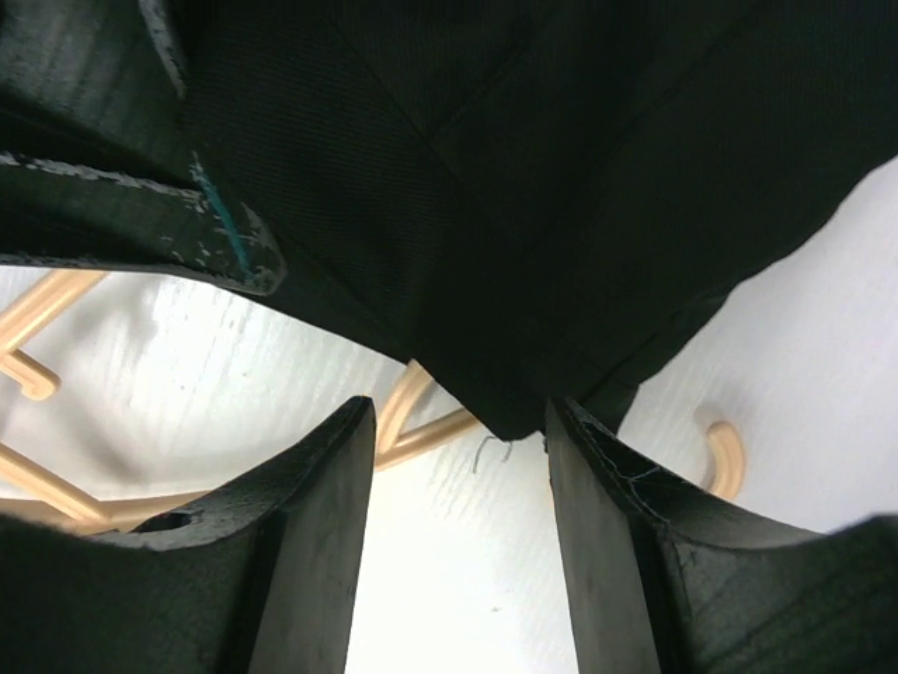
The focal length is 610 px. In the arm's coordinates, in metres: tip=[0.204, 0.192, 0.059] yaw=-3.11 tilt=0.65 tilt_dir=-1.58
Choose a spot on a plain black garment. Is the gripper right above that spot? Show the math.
Plain black garment: at (524, 172)
Going straight down, the gripper lands at: (456, 363)
Error right in the image ~ 0.020 m
Error up in the image ~ 0.057 m
Image right, in the arm's axes = (cos(yaw), sin(yaw)) = (cos(-3.11), sin(-3.11)) = (-1.000, -0.032)
Image up, in the arm's axes = (-sin(yaw), cos(yaw)) = (0.032, -1.000)
Move = error right * image right + error up * image up = 0.020 * (-1.000, -0.032) + 0.057 * (0.032, -1.000) = (-0.018, -0.058) m
Goal = tip + move = (0.204, 0.192) + (-0.018, -0.058) = (0.186, 0.134) m
Length of the move = sqrt((-0.018)**2 + (-0.058)**2) = 0.061 m
Lined up (within 0.02 m)? 0.061 >= 0.02, so no
